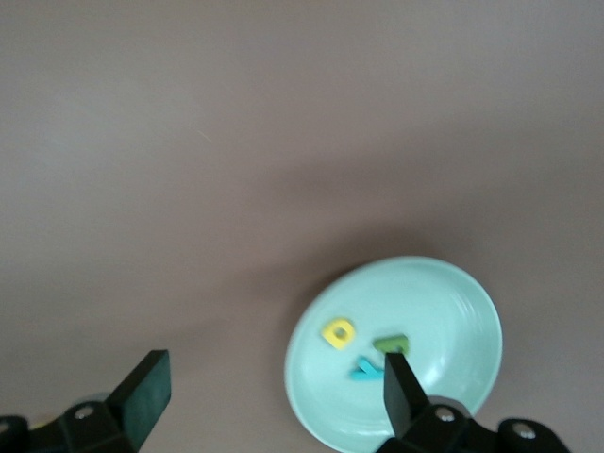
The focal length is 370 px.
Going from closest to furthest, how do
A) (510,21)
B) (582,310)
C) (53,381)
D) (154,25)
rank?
(154,25)
(510,21)
(53,381)
(582,310)

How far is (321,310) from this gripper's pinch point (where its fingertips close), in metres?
0.152

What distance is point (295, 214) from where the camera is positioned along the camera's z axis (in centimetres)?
30.4

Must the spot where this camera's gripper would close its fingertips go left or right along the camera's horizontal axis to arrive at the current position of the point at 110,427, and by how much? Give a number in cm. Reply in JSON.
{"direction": "left", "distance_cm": 4.4}

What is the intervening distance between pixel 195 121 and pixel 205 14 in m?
0.076

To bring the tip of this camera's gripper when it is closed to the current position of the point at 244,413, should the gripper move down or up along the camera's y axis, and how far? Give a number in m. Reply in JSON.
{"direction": "down", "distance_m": 0.115}

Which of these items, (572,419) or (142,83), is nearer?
(142,83)

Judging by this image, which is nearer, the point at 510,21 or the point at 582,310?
the point at 510,21

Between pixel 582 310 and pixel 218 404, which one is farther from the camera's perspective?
pixel 582 310

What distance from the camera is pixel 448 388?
1.153 ft

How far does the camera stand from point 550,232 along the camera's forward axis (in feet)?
1.102

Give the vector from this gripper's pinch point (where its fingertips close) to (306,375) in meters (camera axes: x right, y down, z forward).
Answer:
(0.012, 0.072, 0.161)

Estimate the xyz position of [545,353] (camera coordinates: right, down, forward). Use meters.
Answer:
(0.244, 0.127, 0.366)

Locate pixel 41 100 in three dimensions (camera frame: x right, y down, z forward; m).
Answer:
(-0.191, -0.093, 0.262)

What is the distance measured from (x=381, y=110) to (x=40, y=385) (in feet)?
1.214

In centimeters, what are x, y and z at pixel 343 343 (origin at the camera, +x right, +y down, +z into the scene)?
(3.5, 10.2, 32.2)

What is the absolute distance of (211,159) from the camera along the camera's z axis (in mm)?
286

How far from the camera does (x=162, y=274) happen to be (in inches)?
11.89

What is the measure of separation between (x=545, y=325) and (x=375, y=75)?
0.962 ft

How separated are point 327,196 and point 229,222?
0.083m

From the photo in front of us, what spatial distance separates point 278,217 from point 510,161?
0.677 feet

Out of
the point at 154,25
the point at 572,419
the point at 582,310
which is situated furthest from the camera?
the point at 572,419

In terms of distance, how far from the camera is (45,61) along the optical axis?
0.257 metres

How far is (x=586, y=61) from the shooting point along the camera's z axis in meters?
0.304

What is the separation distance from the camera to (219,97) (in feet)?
0.907

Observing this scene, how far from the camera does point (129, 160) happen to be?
27.9cm

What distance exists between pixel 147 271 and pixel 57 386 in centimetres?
13.3
